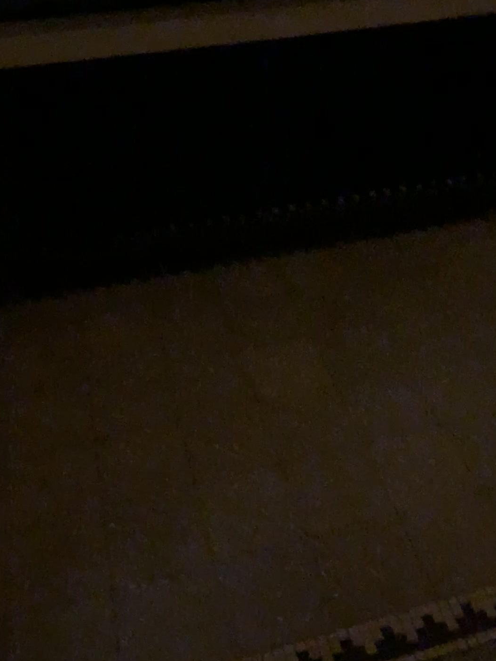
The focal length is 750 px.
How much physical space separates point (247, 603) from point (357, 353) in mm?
757

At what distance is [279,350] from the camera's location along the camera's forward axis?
6.64 feet

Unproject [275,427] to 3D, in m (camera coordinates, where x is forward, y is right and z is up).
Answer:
(1.81, 0.07, -0.23)

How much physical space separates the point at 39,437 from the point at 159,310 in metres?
0.53

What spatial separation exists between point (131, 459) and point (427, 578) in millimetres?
705

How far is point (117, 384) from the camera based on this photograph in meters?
1.94

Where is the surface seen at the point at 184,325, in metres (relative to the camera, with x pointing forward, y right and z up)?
(2.12, -0.18, 0.02)

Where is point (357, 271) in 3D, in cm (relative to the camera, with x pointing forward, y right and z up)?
(228, 34, 18)

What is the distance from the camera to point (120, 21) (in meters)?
1.57

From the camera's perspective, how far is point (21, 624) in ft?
4.81

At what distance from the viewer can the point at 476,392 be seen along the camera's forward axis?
1.86m

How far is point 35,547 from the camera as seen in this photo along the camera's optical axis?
5.23 feet

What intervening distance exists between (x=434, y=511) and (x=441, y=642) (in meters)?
0.29

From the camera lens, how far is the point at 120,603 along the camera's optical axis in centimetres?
149

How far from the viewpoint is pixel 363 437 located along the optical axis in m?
1.77

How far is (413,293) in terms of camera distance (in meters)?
2.19
